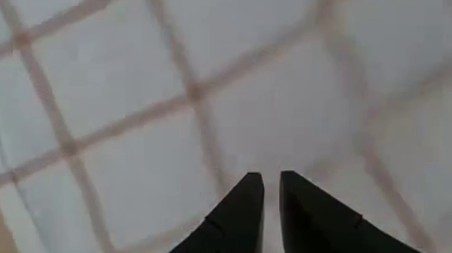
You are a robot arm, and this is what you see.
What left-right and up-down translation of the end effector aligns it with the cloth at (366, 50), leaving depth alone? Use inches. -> 1.6 inches to the right, then 1.3 inches up
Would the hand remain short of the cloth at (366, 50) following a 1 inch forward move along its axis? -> yes
